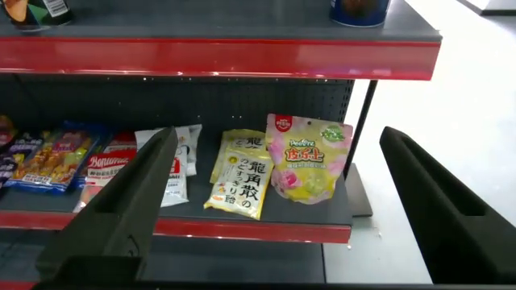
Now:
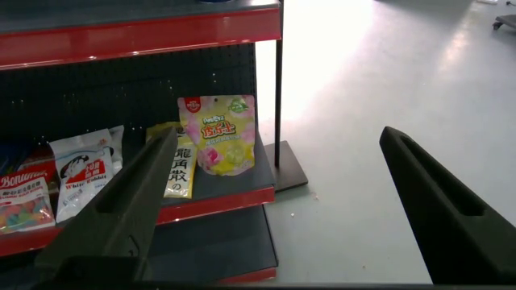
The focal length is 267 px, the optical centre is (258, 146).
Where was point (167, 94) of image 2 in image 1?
[252, 101]
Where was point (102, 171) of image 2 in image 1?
[177, 171]
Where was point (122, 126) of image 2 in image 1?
[200, 125]
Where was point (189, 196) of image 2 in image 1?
[257, 216]
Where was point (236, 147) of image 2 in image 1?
[319, 176]
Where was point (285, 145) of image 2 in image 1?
[353, 168]
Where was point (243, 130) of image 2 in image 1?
[331, 161]
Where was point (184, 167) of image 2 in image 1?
[257, 183]
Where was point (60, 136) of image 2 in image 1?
[145, 126]
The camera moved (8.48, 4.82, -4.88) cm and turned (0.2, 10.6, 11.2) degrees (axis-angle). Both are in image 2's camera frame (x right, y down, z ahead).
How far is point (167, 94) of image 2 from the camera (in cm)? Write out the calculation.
Same point in image 1: (252, 101)
Lens distortion: small
With the camera's turn undone = (252, 101) rotated by (-0.2, -10.6, -11.2) degrees = (193, 108)
Disparity in x = 193 - 167 = 26 px
Pixels from centre = 193 - 258 = -65 px
Depth = (focal length * move right - pixels from centre * move ahead) / disparity = (267 * 8.48 - (-65) * (-4.88)) / 26 = (2264.16 - 317.2) / 26 = 1946.96 / 26 = 74.9 cm
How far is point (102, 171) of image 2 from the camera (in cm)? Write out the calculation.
Same point in image 1: (177, 171)
Lens distortion: small
With the camera's turn undone = (177, 171) rotated by (-0.2, -10.6, -11.2) degrees = (127, 195)
Disparity in x = 127 - 102 = 25 px
Pixels from centre = 127 - 258 = -131 px
Depth = (focal length * move right - pixels from centre * move ahead) / disparity = (267 * 8.48 - (-131) * (-4.88)) / 25 = (2264.16 - 639.28) / 25 = 1624.88 / 25 = 65.0 cm
